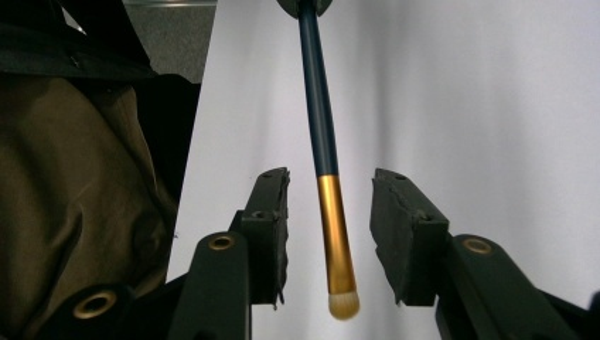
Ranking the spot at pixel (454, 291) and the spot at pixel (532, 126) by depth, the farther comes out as the spot at pixel (532, 126).
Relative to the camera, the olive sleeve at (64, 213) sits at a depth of 0.251 meters.
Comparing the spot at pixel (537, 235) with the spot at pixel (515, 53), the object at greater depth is the spot at pixel (515, 53).
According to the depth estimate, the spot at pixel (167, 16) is 1.128 meters from the camera.
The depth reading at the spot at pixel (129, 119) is 0.318 meters.
